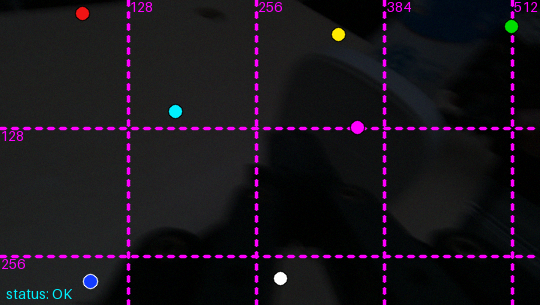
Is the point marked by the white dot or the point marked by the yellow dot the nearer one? The point marked by the white dot is closest.
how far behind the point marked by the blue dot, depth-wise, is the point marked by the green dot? Around 7.5 cm deeper.
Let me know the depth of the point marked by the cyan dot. It's roughly 32.5 cm from the lens.
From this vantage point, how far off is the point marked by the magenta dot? That's 12.3 cm.
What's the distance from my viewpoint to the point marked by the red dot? Depth: 42.9 cm.
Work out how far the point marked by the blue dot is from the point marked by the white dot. Estimated: 13.9 cm.
